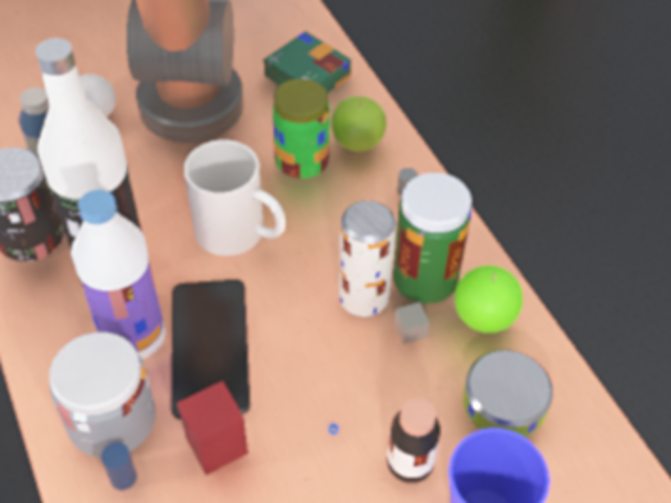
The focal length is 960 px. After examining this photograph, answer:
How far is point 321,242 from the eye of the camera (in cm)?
107.9

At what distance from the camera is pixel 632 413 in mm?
1980

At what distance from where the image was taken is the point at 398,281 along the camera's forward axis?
3.349ft

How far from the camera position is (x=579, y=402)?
960 mm

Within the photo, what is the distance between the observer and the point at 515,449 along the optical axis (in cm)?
84.2

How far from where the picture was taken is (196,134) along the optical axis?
1.156 m

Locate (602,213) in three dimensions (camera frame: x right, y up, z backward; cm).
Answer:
(64.4, 9.1, -230.7)

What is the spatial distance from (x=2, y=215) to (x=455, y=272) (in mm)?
467

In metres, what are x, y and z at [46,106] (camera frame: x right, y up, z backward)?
(-0.320, 0.161, -1.072)

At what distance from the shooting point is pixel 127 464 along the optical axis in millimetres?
870

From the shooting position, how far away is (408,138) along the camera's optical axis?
1180mm

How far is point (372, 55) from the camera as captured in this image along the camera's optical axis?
2646mm

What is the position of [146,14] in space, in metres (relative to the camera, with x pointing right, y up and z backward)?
(-0.202, 0.255, -1.030)
